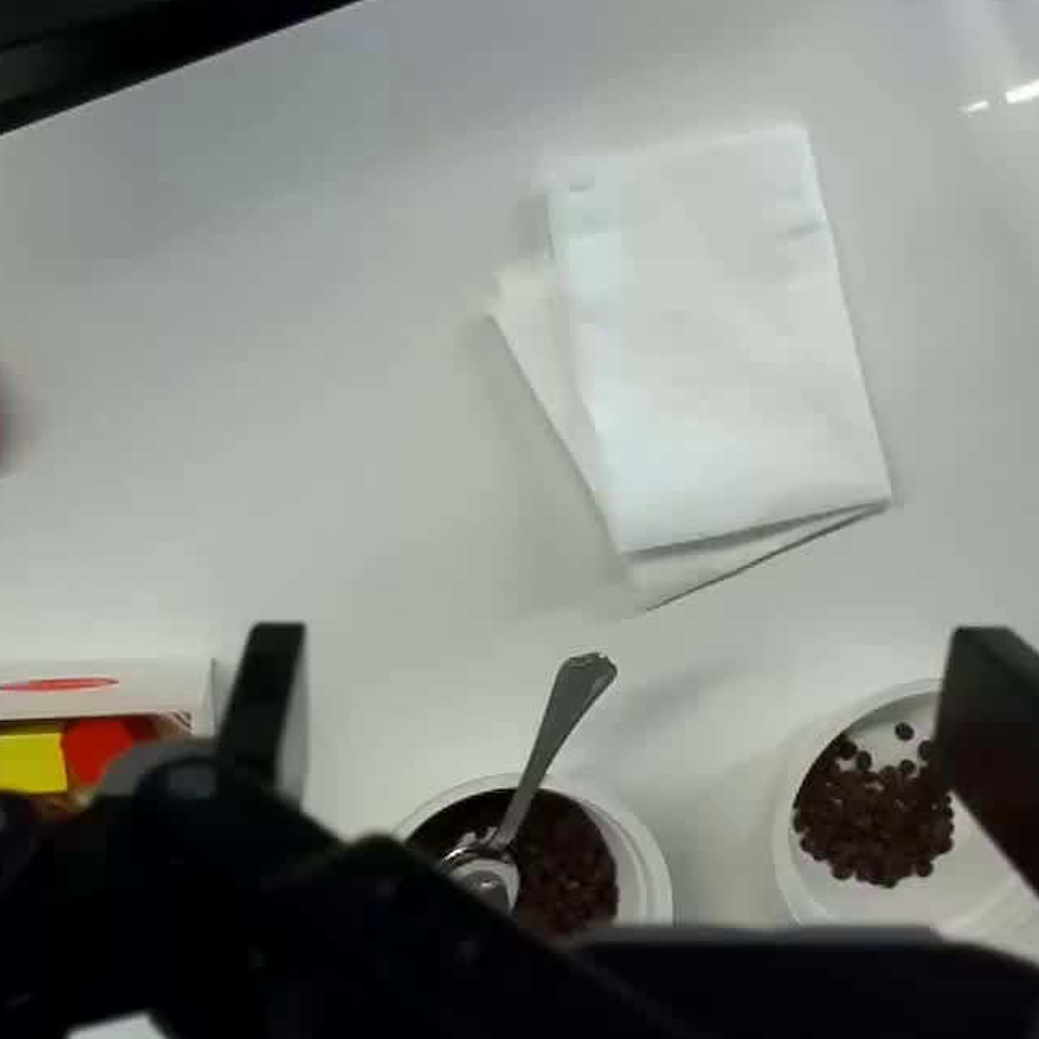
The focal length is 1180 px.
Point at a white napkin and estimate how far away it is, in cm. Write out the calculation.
Pixel: (713, 344)
Edge pixels: (629, 150), (736, 571)
Size in the image = sqrt((736 - 629)^2 + (571 - 150)^2) = 434 px
Real size ≈ 20.5 cm
Depth = focal length * real size / size in the image = 1180 * 20.5 / 434 = 55.7 cm
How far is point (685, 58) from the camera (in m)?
0.528
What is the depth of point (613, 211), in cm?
53.7
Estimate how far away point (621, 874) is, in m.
0.571
